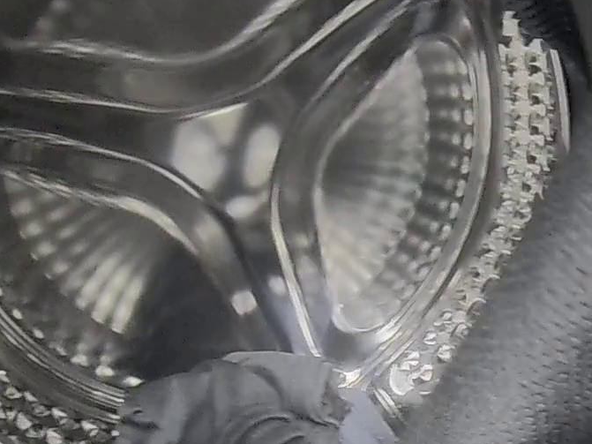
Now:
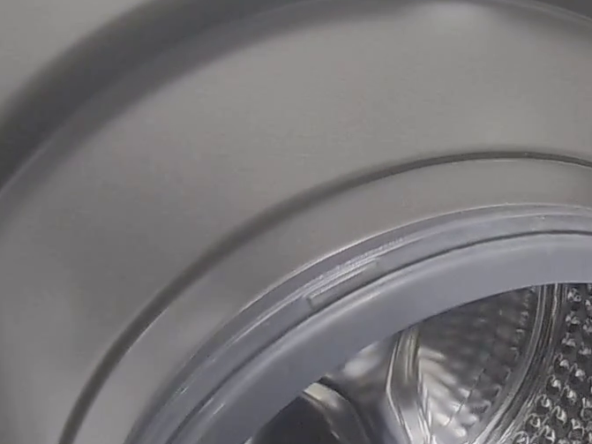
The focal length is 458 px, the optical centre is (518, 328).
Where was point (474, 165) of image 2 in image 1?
out of view
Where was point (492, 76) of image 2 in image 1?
out of view
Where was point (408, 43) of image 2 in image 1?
out of view
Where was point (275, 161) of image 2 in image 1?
out of view
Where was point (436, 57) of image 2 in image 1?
out of view
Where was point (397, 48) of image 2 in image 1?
out of view
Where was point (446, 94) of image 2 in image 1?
out of view
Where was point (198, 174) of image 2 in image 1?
out of view
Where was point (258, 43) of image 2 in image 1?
out of view
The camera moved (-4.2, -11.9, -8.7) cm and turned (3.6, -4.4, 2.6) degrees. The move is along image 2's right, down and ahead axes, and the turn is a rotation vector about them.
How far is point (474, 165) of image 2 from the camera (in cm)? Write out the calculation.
Same point in image 1: out of view, so can't triangulate
Estimated depth ≈ 12.4 cm
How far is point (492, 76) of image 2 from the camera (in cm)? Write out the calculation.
Same point in image 1: out of view, so can't triangulate
Estimated depth ≈ 11.5 cm
